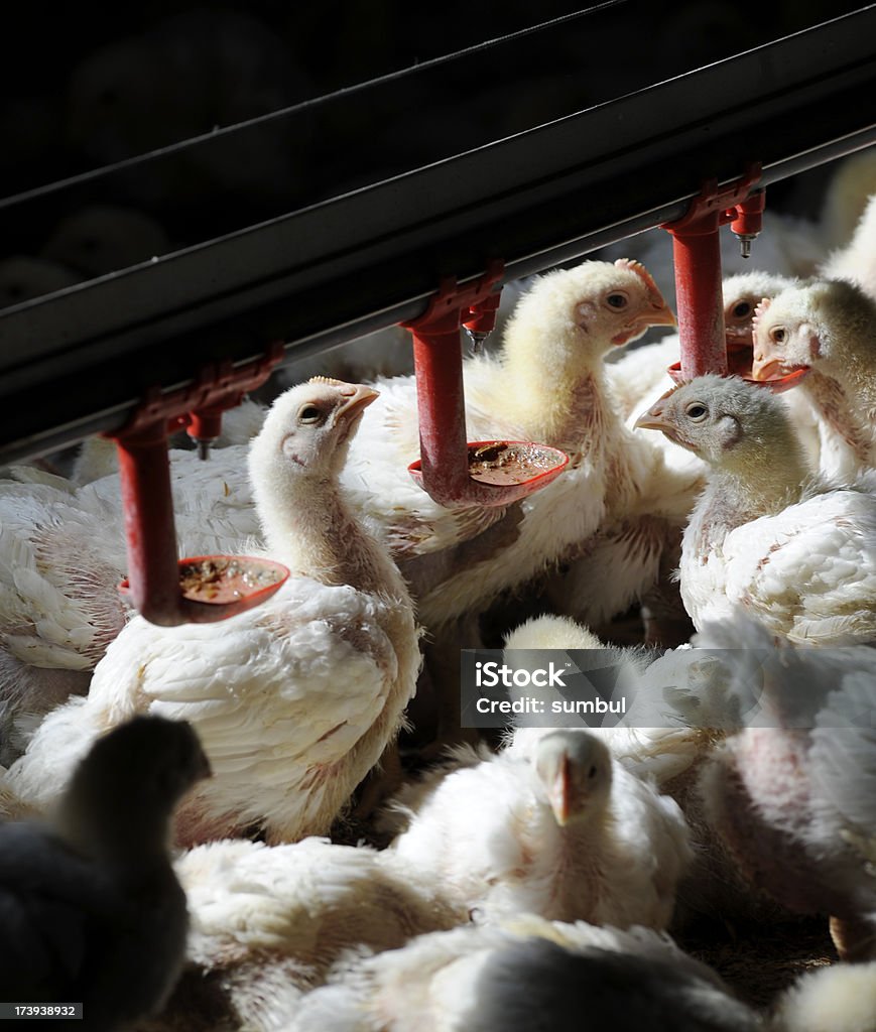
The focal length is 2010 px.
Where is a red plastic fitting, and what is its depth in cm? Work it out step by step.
Position in the image: (157, 487)
Endpoints: (144, 615), (209, 366)
Span in the image = √((209 − 144)² + (615 − 366)²) = 257 px
Actual span ≈ 12.0 cm
Depth = focal length × actual span ÷ span in the image = 2010 × 12.0 ÷ 257 = 93.9 cm
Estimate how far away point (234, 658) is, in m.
1.145
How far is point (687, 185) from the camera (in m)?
1.058
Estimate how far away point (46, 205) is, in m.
0.942
